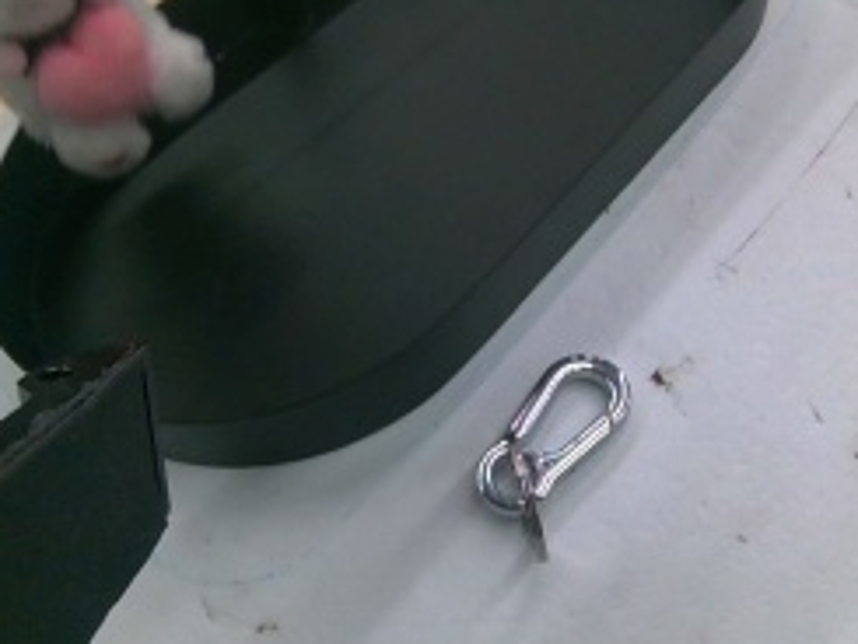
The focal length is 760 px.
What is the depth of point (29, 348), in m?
0.21
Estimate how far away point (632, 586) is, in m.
0.17
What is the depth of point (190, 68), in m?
0.20
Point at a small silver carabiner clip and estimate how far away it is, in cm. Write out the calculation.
Position in the image: (537, 467)
Endpoints: (511, 515), (597, 359)
Size in the image = √((597 − 511)² + (515 − 359)²) = 178 px
Physical size ≈ 4.6 cm
Depth = focal length × physical size / size in the image = 760 × 4.6 / 178 = 19.6 cm
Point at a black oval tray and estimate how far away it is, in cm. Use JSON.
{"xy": [471, 57], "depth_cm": 26.7}
